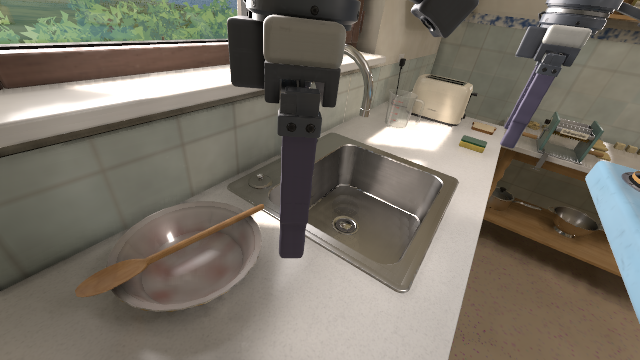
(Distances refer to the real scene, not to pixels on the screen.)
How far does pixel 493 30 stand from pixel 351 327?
2221 millimetres

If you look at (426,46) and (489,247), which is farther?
(489,247)

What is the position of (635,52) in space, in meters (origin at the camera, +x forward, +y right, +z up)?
(1.527, 1.814, 0.733)

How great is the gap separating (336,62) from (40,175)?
1.699 feet

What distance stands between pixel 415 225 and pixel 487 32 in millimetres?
1736

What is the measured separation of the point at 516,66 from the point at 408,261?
199.3 cm

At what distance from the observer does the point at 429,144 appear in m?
1.099

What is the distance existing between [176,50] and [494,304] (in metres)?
1.934

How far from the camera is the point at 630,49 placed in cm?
153.3

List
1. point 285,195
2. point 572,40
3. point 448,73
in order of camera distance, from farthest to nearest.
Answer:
point 448,73
point 572,40
point 285,195

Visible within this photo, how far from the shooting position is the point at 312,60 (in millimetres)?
130

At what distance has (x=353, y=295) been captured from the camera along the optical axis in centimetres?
48.3

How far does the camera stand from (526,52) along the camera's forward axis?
1.150 feet

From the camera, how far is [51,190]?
1.394 feet

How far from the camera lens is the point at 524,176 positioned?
6.843 feet

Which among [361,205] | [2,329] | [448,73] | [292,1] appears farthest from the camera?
[448,73]

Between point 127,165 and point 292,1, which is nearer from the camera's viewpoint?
point 292,1

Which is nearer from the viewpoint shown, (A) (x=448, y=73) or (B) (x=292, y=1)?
(B) (x=292, y=1)

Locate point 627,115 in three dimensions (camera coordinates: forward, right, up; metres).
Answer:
(1.644, 1.904, 0.399)

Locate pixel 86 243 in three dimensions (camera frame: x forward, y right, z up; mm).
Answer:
(500, -440, -120)

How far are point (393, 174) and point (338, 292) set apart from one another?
578 mm

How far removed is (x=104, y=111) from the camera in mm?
403

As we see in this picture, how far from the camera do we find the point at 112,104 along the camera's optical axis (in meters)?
0.410
